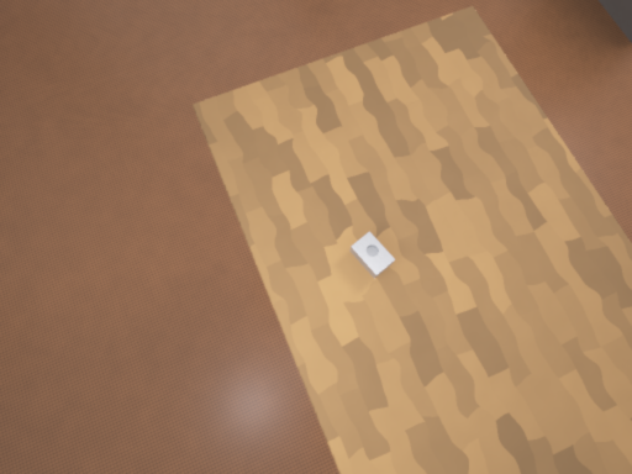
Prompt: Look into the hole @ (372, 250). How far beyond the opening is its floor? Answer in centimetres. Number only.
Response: 1.1

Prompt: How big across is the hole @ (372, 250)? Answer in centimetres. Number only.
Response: 2.1

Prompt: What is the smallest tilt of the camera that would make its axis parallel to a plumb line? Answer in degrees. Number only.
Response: 18

